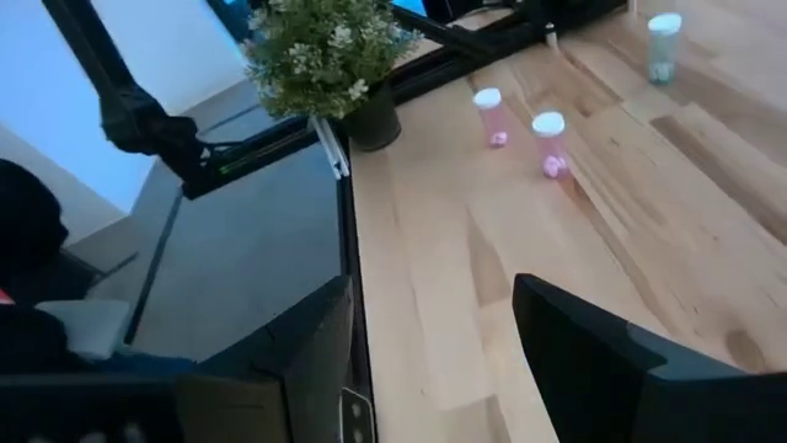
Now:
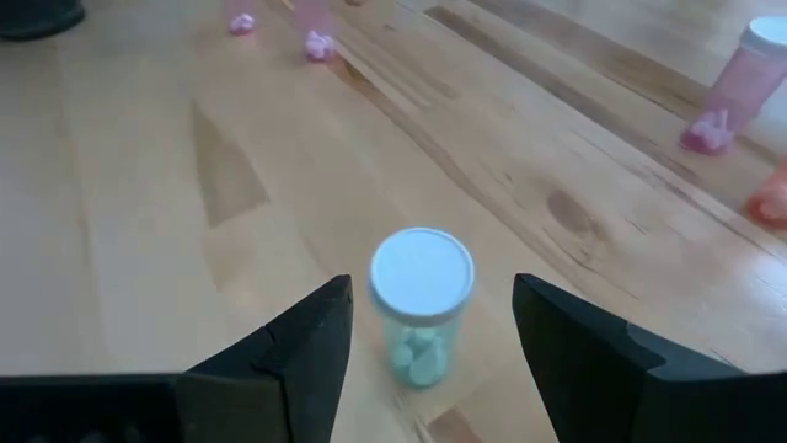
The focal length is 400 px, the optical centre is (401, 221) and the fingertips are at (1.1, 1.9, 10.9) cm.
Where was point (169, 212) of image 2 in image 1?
[456, 291]
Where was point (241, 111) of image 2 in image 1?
[496, 219]
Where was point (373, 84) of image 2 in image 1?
[593, 203]
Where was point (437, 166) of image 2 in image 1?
[633, 287]
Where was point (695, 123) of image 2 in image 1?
out of view
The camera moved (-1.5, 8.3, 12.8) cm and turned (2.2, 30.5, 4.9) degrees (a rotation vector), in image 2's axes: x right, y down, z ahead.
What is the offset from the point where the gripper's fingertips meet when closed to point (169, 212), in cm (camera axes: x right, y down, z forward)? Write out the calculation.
In image 1: (456, 291)
Lens distortion: small
Without the rotation = (456, 291) rotated by (-2.2, -30.5, -4.9) degrees = (241, 317)
Shift in y = 317 - 212 = 105 px
Pixels from centre = 317 - 221 = 96 px
Depth = (focal length * move down - pixels from centre * move ahead) / shift = (400 * 8.3 - 96 * 12.8) / 105 = (3320 - 1228.8) / 105 = 2091.2 / 105 = 19.9 cm
Right of the camera ≈ -11.7 cm
Down from the camera ≈ -0.4 cm
Offset = (right, down, depth) - fingertips = (-11.7, -0.4, 19.9) - (1.1, 1.9, 10.9) = (-12.8, -2.3, 9.0) cm
Would closing now pinch that exact spot? no
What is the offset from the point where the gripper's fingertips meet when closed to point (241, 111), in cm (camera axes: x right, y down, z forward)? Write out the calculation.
In image 1: (496, 219)
Lens distortion: small
Without the rotation = (496, 219) rotated by (-2.2, -30.5, -4.9) degrees = (278, 236)
Shift in y = 236 - 111 = 125 px
Pixels from centre = 236 - 221 = 15 px
Depth = (focal length * move down - pixels from centre * move ahead) / shift = (400 * 8.3 - 15 * 12.8) / 125 = (3320 - 192) / 125 = 3128 / 125 = 25.0 cm
Right of the camera = (x - centre x) * depth / focal length = (241 - 401) * 25.0 / 400 = -10.0 cm
Down from the camera = (y - centre y) * depth / focal length = (111 - 221) * 25.0 / 400 = -6.9 cm
Offset = (right, down, depth) - fingertips = (-10.0, -6.9, 25.0) - (1.1, 1.9, 10.9) = (-11.1, -8.8, 14.1) cm
Would closing now pinch that exact spot? no
